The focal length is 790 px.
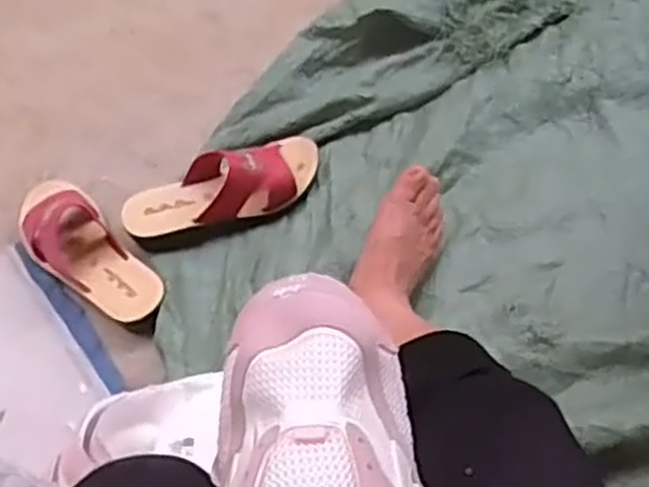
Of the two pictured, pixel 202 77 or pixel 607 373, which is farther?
pixel 202 77

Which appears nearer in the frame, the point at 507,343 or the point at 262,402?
the point at 262,402

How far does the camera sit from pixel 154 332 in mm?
844

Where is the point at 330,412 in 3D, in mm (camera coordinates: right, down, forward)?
(3, 86, 405)

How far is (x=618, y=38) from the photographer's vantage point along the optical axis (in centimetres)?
96.5

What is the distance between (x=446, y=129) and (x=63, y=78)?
0.50 meters

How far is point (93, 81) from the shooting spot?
104.9 cm

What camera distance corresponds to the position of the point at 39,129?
1011 millimetres

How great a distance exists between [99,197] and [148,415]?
13.57 inches

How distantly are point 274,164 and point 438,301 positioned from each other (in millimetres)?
236

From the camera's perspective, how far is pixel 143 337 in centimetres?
87.9

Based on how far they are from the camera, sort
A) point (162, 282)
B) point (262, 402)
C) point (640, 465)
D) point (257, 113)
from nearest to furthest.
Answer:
point (262, 402), point (640, 465), point (162, 282), point (257, 113)

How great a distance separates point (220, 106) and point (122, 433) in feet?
1.53

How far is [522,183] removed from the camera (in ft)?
2.94

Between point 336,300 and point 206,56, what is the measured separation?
673 millimetres

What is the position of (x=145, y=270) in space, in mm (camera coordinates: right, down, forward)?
(-190, 29, 877)

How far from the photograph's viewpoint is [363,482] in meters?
0.38

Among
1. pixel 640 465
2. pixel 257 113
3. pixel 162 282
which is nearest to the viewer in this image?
pixel 640 465

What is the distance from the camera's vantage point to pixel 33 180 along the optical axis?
3.203 feet

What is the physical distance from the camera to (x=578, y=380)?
782mm

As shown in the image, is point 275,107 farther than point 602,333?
Yes

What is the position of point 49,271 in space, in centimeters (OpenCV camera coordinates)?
(-29.7, 3.0, 89.9)

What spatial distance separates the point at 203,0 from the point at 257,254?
0.43m
